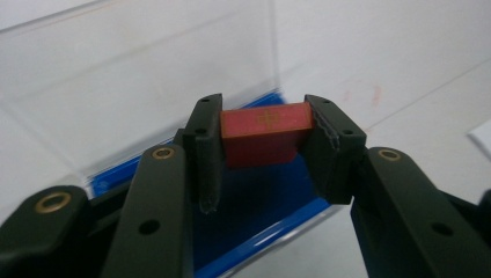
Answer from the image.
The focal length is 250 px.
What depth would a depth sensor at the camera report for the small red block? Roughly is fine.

Approximately 0.10 metres.

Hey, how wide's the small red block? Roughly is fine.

0.03 metres wide.

